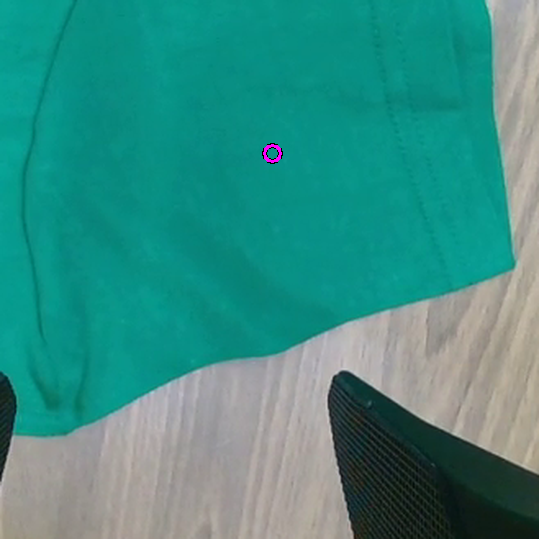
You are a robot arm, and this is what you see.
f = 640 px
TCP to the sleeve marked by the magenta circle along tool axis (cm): 8.8
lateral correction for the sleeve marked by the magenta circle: right
